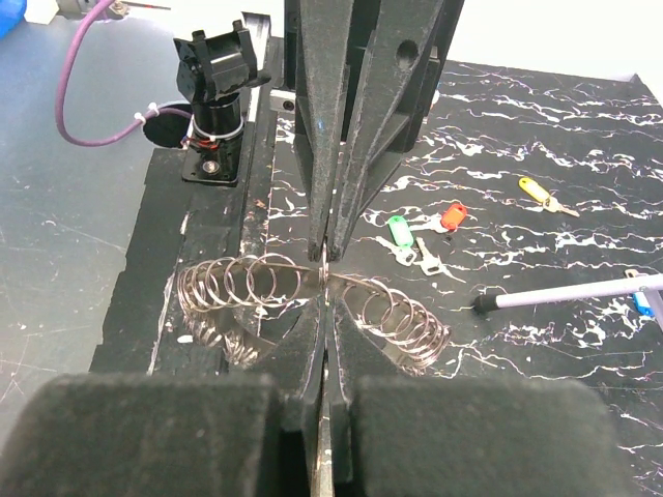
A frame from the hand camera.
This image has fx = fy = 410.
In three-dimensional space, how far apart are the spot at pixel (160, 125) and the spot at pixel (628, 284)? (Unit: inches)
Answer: ~22.6 inches.
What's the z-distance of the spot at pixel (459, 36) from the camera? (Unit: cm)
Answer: ~74.7 centimeters.
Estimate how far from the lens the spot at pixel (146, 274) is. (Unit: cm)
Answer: ~43.2 centimeters.
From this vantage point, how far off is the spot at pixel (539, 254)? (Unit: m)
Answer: ~0.517 meters.
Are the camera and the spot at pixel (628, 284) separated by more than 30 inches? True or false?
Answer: False.
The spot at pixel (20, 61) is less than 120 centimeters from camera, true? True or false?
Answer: True.
